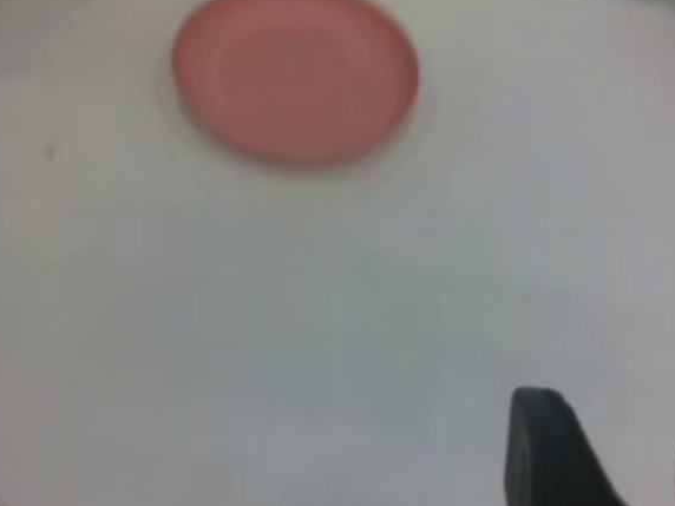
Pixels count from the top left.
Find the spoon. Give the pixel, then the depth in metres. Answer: Not in the image
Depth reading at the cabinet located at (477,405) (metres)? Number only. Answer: Not found
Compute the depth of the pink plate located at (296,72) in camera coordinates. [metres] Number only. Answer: 0.614
